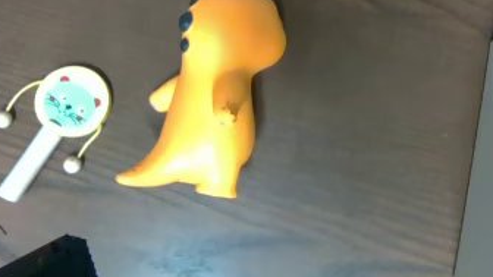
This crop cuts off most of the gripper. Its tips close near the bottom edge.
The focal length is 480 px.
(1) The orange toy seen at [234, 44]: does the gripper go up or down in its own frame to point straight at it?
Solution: down
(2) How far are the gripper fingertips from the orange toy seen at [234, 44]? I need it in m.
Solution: 0.218 meters
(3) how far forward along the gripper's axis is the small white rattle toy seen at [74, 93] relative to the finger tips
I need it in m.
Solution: 0.231 meters
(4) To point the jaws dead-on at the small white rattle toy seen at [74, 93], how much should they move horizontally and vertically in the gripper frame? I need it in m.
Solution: left by 0.168 meters, down by 0.074 meters
